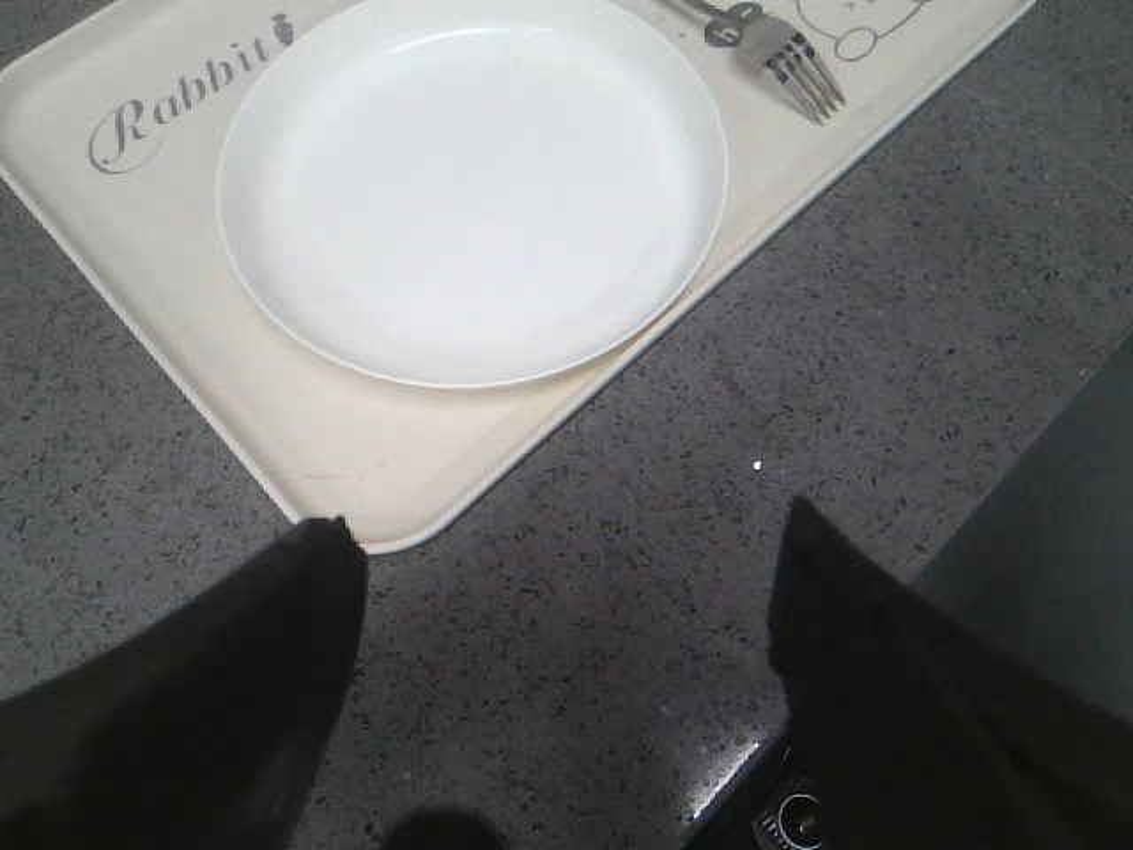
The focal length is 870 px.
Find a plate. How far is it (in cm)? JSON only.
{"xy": [473, 190], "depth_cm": 33.4}
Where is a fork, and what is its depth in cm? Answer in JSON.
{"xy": [765, 43], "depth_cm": 36.1}
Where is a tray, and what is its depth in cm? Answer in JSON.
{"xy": [115, 114], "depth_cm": 35.7}
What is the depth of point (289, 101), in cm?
34.2
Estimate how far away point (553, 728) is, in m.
0.254
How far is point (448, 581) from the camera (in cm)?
27.3
